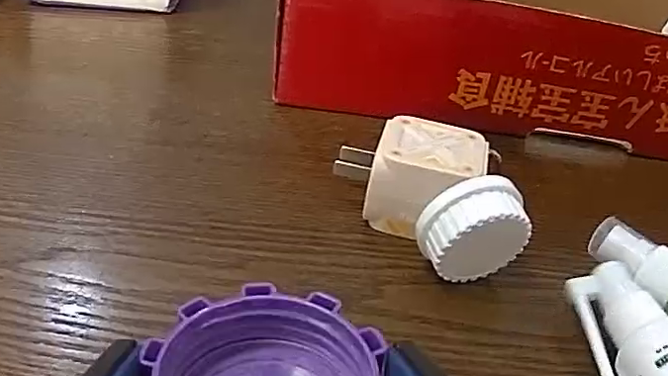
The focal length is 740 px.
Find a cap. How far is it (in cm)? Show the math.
Location: (472, 228)
Edges: (424, 254), (524, 204)
Size in pixels = √((524 − 424)² + (254 − 204)²) = 112 px
Real size ≈ 3.9 cm
Depth = focal length × real size ÷ size in pixels = 740 × 3.9 ÷ 112 = 25.8 cm
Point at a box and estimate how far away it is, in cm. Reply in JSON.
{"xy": [643, 53], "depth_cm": 32.7}
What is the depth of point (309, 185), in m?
0.309
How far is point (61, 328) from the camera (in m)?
0.223
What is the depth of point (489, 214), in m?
0.239
